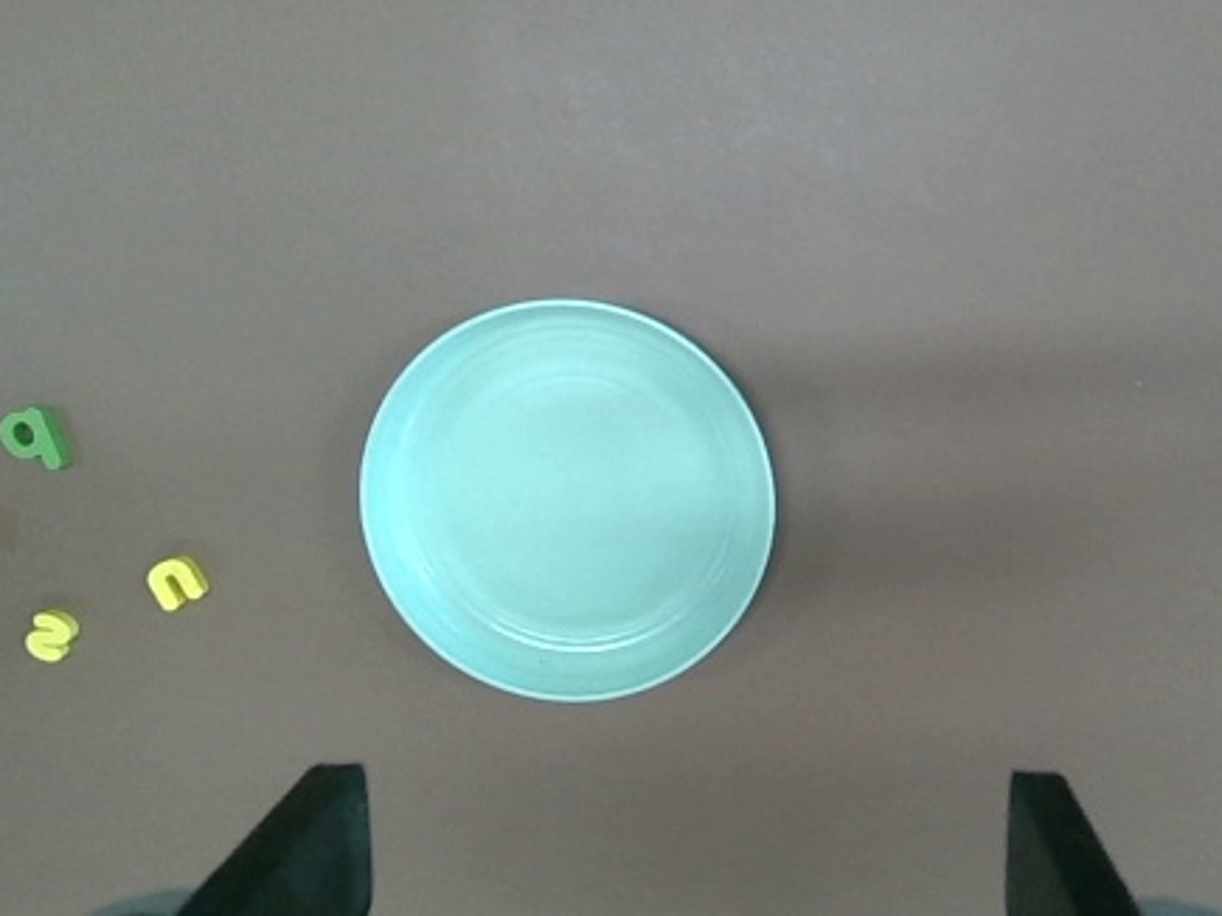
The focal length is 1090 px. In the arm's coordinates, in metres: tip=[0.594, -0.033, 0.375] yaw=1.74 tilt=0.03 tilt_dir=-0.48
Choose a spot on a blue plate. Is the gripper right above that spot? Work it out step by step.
Blue plate: at (568, 498)
Where the gripper would land: (754, 426)
Offset right in the image ≈ -0.092 m
Offset up in the image ≈ -0.039 m
Image right, in the arm's axes = (cos(yaw), sin(yaw)) = (cos(1.74), sin(1.74)) = (-0.168, 0.986)
Image up, in the arm's axes = (-sin(yaw), cos(yaw)) = (-0.986, -0.168)
Move = offset right × image right + offset up × image up = -0.092 × (-0.168, 0.986) + (-0.039) × (-0.986, -0.168) = (0.054, -0.084) m
Goal = tip + move = (0.594, -0.033) + (0.054, -0.084) = (0.648, -0.117) m
Distance to move = √(0.054² + (-0.084)²) = 0.100 m
Lined up (within 0.02 m)? 0.100 ≥ 0.02, so no
